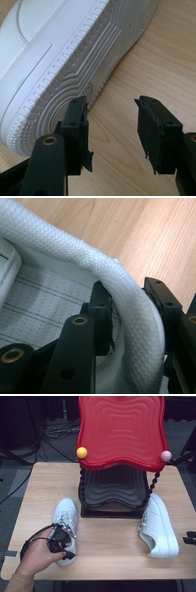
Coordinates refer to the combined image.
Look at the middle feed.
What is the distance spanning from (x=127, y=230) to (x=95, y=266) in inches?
2.94

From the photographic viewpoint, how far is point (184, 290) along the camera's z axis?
0.535 ft

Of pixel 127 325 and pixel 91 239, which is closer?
pixel 127 325

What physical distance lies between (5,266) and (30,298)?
3.4 cm

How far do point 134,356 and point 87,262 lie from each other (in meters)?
0.06

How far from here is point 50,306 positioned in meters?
0.15

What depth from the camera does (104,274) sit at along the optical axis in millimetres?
99

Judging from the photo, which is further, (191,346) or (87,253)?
(87,253)

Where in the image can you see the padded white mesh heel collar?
[133, 316]

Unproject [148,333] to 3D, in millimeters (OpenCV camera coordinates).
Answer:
(21, 16, 72)

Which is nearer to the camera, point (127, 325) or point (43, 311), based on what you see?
point (127, 325)

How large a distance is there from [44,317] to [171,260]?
12.5cm

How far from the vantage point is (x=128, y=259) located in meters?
0.16

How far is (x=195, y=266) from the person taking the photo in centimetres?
16.6

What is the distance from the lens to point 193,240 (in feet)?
0.55

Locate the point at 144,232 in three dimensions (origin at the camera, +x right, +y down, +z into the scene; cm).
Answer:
(4.4, -5.9, 16.0)

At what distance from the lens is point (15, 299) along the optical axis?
0.14 metres

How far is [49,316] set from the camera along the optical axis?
144 mm
